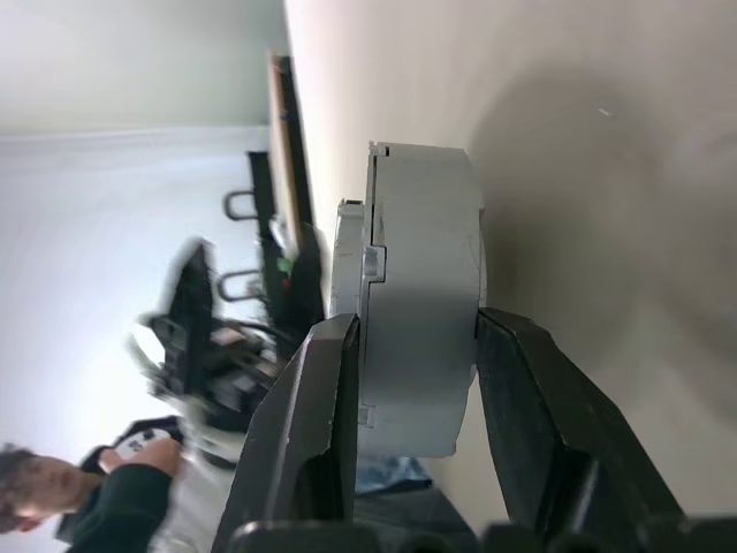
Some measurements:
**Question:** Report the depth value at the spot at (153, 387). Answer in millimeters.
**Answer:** 269

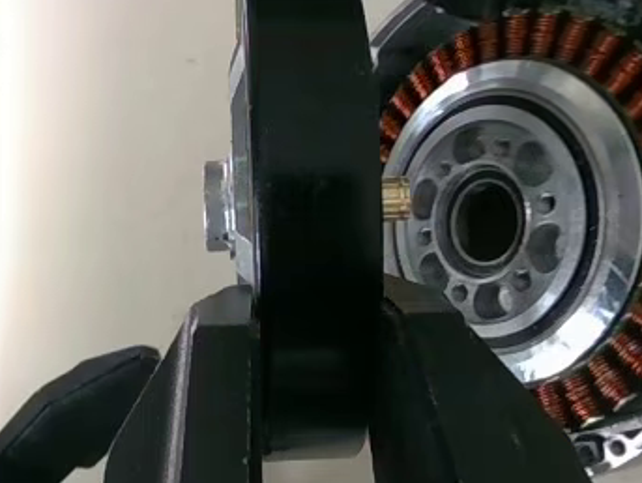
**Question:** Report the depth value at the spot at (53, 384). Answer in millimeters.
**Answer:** 192

